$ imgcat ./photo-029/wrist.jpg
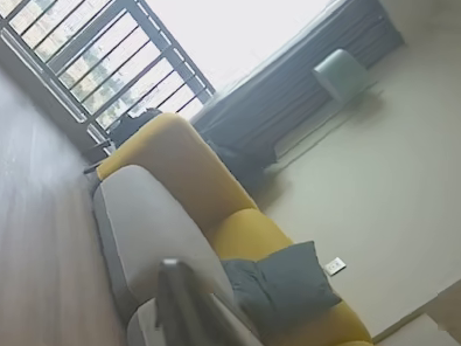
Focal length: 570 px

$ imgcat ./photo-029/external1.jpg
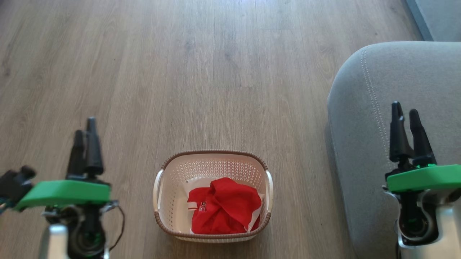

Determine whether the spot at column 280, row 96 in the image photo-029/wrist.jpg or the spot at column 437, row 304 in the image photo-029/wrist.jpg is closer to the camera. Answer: spot at column 437, row 304 in the image photo-029/wrist.jpg
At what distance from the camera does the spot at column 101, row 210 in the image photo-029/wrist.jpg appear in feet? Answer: 8.2
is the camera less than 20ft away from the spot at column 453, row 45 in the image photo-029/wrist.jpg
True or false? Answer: true
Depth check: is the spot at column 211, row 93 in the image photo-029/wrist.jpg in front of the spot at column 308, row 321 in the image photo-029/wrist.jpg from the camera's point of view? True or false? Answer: false
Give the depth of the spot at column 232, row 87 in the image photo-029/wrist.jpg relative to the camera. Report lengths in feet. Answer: 12.3
